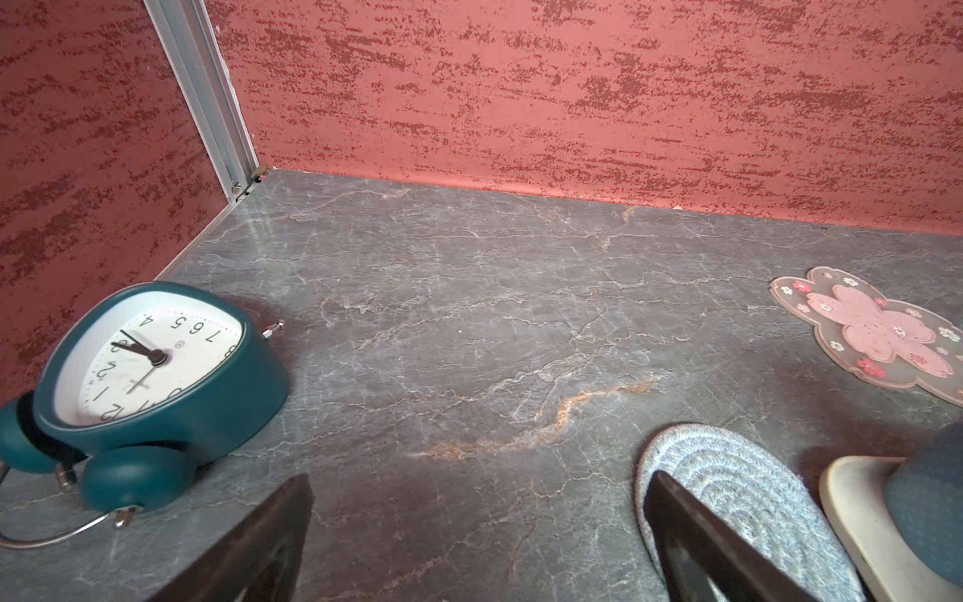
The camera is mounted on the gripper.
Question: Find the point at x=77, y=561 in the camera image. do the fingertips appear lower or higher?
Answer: Higher.

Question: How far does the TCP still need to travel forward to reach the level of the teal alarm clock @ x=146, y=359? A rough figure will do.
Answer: Around 7 centimeters.

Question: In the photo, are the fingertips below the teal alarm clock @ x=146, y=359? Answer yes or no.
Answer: Yes.

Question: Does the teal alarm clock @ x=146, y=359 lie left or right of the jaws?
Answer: Left.

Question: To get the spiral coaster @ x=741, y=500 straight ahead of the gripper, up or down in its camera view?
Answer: Down.

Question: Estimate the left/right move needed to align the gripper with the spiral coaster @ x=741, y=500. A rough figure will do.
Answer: 15 centimeters to the right.

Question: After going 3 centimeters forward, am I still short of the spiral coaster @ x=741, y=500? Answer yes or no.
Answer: Yes.

